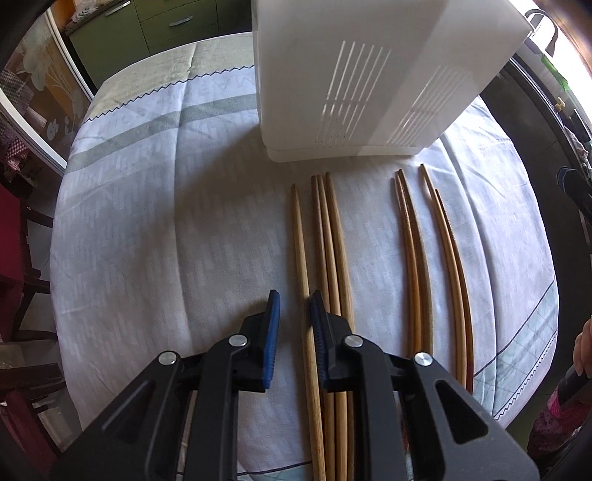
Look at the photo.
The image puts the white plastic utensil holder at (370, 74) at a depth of 7.9 cm.
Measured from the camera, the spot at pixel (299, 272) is 13.2 cm away.
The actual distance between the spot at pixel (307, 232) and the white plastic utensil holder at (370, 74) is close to 9.7 cm.
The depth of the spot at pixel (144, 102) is 15.9 cm.
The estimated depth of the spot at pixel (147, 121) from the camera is 15.3 cm.
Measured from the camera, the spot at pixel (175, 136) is 15.0 cm away.
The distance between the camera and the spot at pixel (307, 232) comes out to 14.0 cm.
